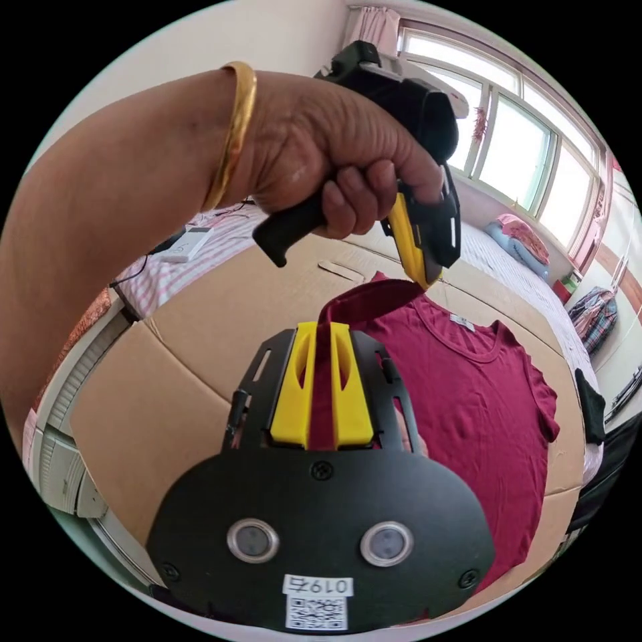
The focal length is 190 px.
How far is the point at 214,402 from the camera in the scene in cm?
21.7

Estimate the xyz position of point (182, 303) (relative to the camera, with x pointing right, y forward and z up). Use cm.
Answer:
(-28.0, 32.5, 4.2)

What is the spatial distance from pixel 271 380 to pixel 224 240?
2.001 feet

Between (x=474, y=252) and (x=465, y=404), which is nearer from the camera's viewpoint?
(x=465, y=404)

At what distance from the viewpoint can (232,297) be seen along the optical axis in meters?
0.351

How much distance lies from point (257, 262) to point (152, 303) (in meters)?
0.275

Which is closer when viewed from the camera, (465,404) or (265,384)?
(265,384)

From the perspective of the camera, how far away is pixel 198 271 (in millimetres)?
409

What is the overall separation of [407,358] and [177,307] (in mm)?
445

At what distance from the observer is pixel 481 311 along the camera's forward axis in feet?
1.430

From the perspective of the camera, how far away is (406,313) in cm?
36.7

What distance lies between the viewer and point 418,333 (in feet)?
1.097

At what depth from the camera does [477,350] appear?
12.72 inches

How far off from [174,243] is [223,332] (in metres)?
0.449

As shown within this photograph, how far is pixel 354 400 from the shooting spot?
71mm

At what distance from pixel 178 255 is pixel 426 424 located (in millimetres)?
690

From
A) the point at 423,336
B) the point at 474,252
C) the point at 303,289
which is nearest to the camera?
the point at 423,336

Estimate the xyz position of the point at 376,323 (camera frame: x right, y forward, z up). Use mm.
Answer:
(103, 330, 2)

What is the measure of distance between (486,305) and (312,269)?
554mm

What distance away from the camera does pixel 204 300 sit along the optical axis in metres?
0.337

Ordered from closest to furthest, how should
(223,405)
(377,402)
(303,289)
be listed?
1. (377,402)
2. (223,405)
3. (303,289)

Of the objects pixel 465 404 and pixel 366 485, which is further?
pixel 465 404

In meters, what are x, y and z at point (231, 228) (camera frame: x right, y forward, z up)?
(-0.324, 0.593, 0.351)
